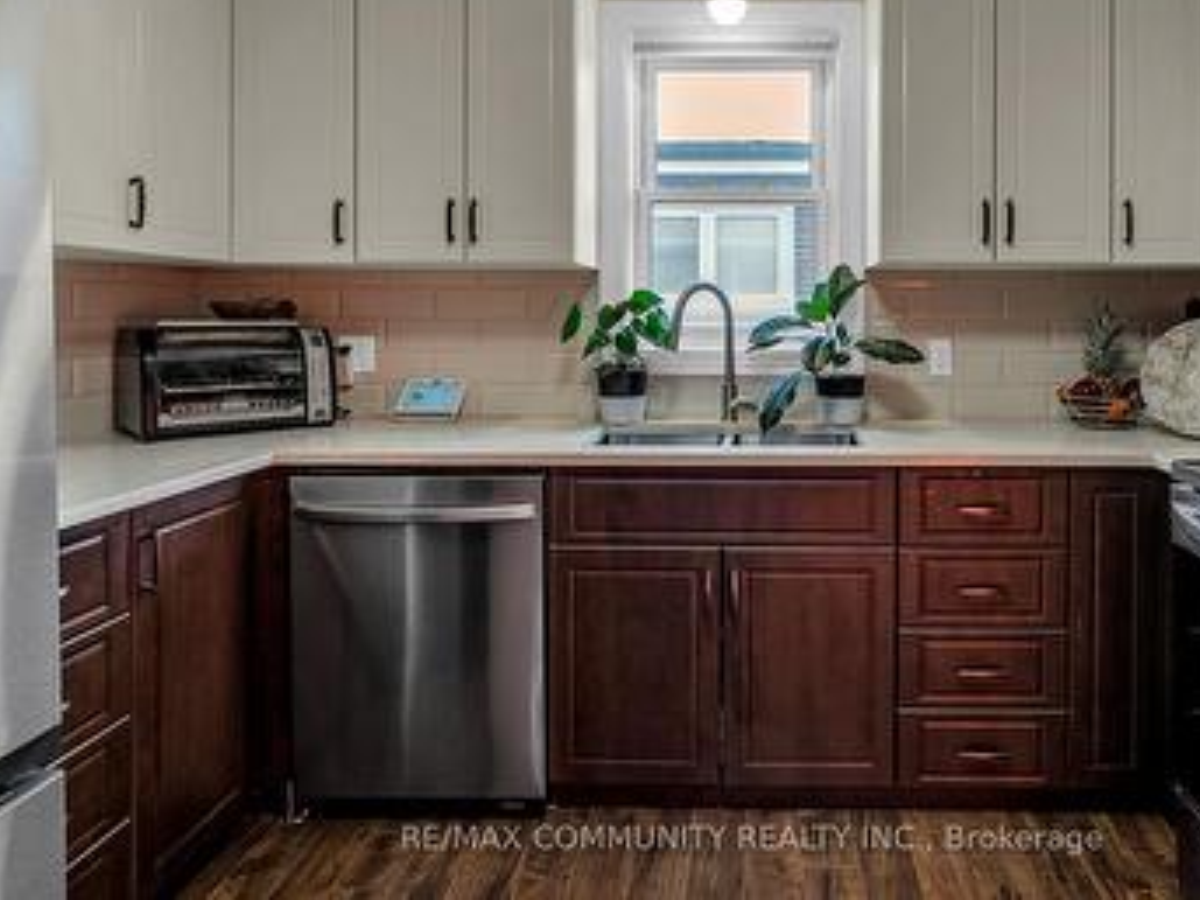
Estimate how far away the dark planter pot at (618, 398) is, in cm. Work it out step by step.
Edge pixels: (621, 364), (621, 425)
Physical size ≈ 17.3 cm
Size in the image = 425 − 364 = 61 px
Focal length ≈ 1020 px
Distance = focal length × physical size / size in the image = 1020 × 17.3 / 61 = 289.3 cm
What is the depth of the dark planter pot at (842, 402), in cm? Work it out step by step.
Edge pixels: (839, 371), (839, 426)
Physical size ≈ 15.5 cm
Size in the image = 426 − 371 = 55 px
Distance = focal length × physical size / size in the image = 1020 × 15.5 / 55 = 287.5 cm
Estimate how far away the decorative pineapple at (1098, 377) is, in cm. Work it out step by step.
Edge pixels: (1103, 306), (1102, 427)
Physical size ≈ 33.6 cm
Size in the image = √((1103 − 1102)² + (427 − 306)²) = 121 px
Distance = focal length × physical size / size in the image = 1020 × 33.6 / 121 = 283.2 cm
